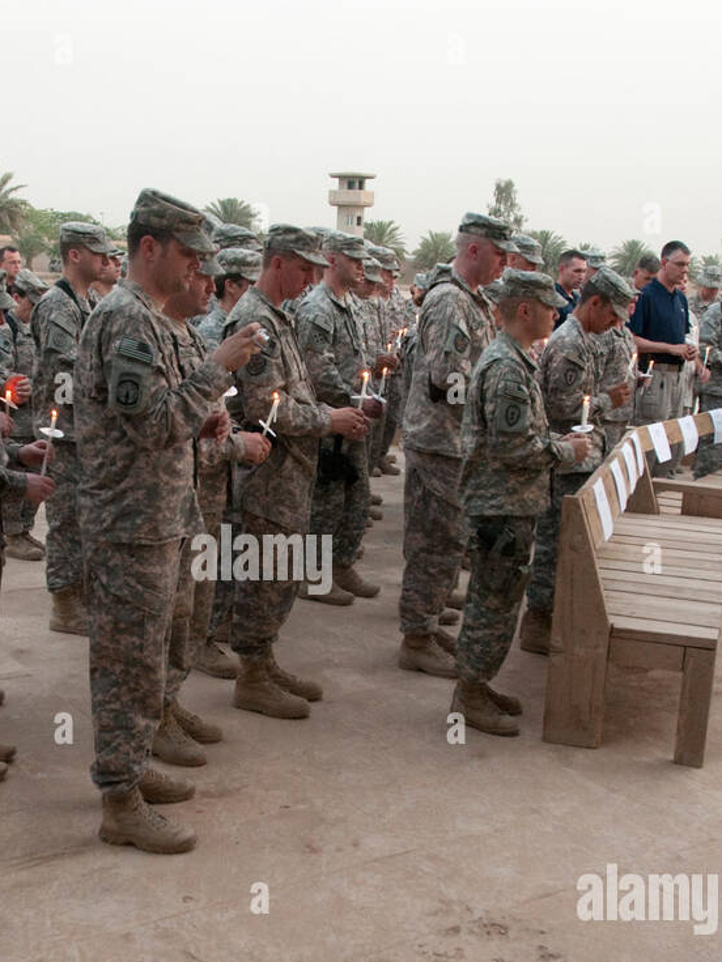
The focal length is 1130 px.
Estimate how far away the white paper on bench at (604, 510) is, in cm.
588.7
